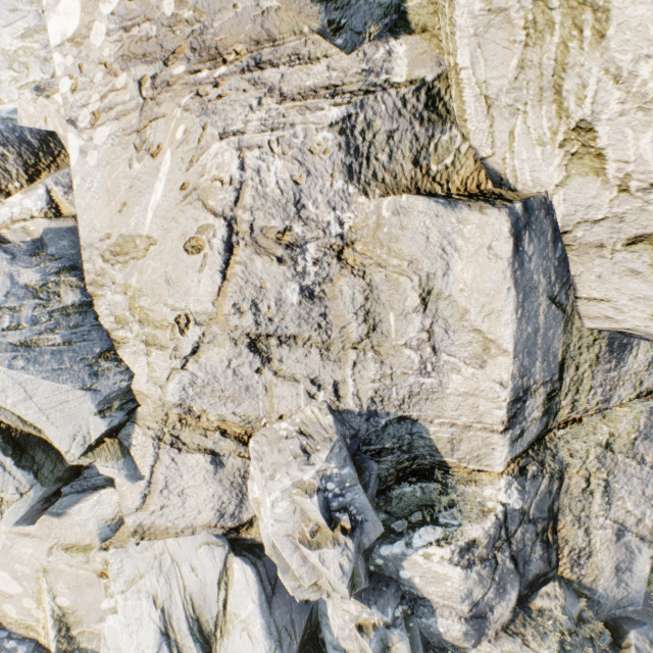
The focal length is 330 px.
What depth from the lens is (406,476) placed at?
24.7ft

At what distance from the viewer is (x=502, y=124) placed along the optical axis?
5.22 m

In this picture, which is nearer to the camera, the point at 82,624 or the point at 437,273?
the point at 437,273

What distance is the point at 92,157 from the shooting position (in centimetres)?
661

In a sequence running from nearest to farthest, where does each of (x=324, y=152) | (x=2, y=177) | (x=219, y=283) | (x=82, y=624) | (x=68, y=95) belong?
(x=324, y=152), (x=219, y=283), (x=68, y=95), (x=2, y=177), (x=82, y=624)

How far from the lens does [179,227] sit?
20.1 feet

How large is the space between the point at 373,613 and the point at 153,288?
8447 mm

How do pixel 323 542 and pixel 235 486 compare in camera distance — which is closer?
pixel 323 542

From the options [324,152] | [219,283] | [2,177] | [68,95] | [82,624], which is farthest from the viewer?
[82,624]

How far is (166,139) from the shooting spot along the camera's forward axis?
19.9 ft

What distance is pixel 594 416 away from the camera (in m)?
7.46

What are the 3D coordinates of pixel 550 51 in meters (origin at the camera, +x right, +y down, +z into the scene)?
(2.92, -3.58, 4.25)

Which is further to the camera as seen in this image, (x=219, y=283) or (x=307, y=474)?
(x=219, y=283)

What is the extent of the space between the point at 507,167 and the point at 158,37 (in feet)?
22.4

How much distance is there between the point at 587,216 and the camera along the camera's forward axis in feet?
17.5

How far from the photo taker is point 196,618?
24.3ft

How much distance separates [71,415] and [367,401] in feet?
19.6

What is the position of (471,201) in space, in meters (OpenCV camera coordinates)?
(2.49, -2.14, 5.58)

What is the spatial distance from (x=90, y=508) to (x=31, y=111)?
9.22 meters

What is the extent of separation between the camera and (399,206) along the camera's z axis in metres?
5.61

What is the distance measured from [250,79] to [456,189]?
4.20 metres

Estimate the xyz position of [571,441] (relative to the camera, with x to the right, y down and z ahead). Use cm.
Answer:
(567, 265, 754)

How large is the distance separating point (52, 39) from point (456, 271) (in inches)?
364
